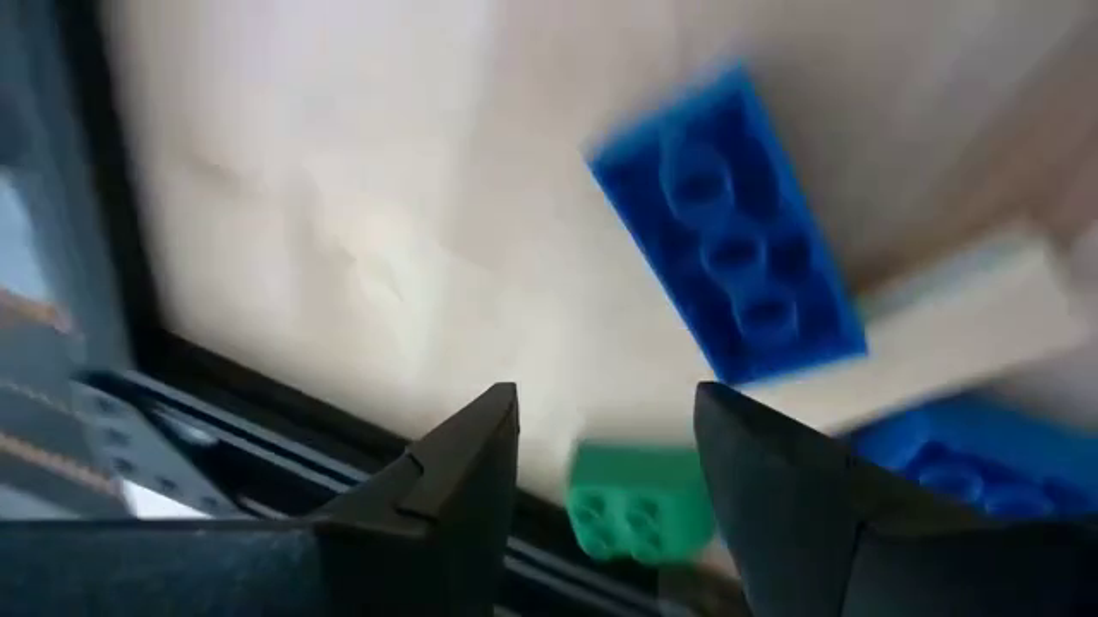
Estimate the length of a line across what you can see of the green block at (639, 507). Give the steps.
Real span ≈ 3.8 cm
Edges: (637, 560), (642, 441)
Span in the image = √((642 - 637)² + (560 - 441)²) = 119 px
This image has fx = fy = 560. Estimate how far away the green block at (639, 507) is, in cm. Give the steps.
Distance from the camera = focal length × real span / span in the image = 560 × 3.8 / 119 = 17.9 cm
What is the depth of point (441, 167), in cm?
14.2
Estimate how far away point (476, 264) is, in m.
0.158
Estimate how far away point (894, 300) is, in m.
0.117
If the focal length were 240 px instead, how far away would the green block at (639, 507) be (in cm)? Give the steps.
Distance from the camera = focal length × real span / span in the image = 240 × 3.8 / 119 = 7.7 cm
